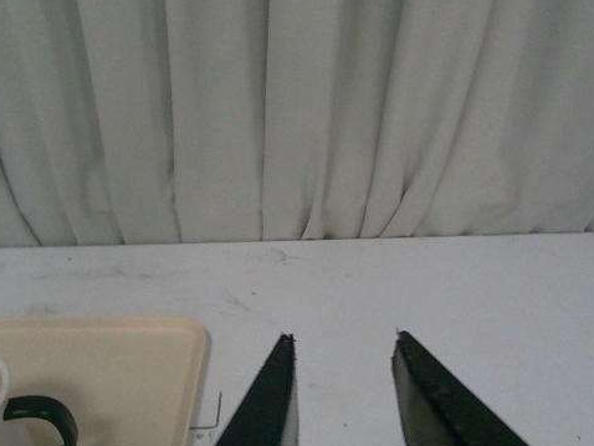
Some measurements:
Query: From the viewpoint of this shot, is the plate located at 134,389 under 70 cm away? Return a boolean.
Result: true
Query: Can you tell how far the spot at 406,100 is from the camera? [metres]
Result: 0.516 m
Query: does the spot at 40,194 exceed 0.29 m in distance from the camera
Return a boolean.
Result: true
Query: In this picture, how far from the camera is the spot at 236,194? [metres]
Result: 0.581 m
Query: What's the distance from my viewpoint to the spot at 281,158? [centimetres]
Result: 54.8 cm
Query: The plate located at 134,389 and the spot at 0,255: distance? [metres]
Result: 0.305 m
